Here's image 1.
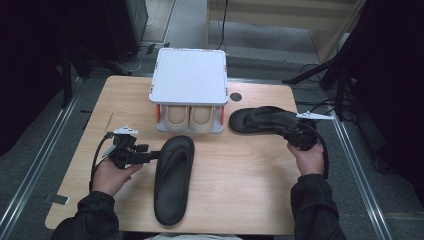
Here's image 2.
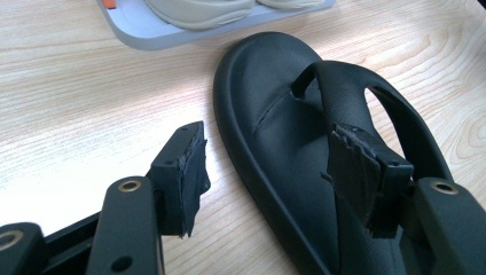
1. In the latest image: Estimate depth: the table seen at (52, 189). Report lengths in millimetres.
131 mm
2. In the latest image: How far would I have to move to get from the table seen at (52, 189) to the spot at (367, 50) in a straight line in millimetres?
296 mm
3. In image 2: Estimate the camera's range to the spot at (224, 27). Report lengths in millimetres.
205 mm
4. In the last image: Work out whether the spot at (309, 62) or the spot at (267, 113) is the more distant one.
the spot at (309, 62)
